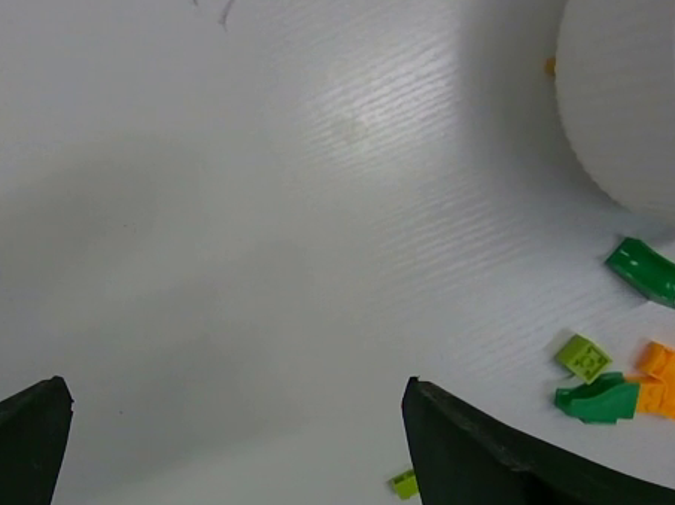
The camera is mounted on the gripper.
Comparing the lime brick at pixel column 403, row 481 with the dish, the nearer to the camera is the dish.
The span of the light green brick at pixel column 584, row 356 from edge to edge is 21 mm.
